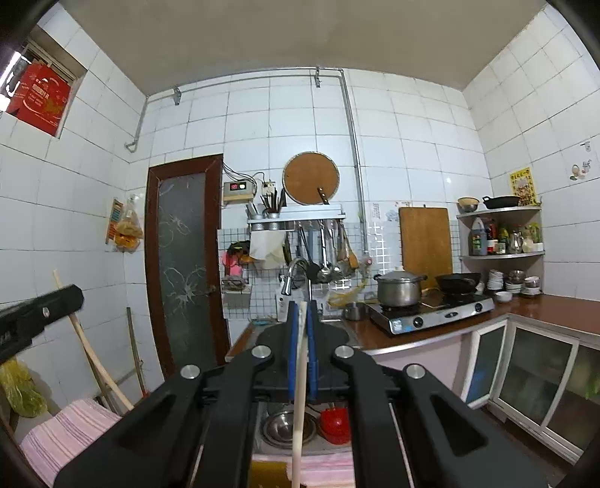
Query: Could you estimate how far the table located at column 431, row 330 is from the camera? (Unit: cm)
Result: 94.0 centimeters.
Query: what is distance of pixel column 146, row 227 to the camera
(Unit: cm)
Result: 145.8 centimeters.
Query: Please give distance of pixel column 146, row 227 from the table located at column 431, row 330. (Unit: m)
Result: 1.951 meters.
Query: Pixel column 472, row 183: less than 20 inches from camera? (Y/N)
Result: N.
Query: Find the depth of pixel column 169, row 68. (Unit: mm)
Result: 1203 millimeters.
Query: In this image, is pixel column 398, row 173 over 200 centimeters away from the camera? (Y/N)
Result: N.
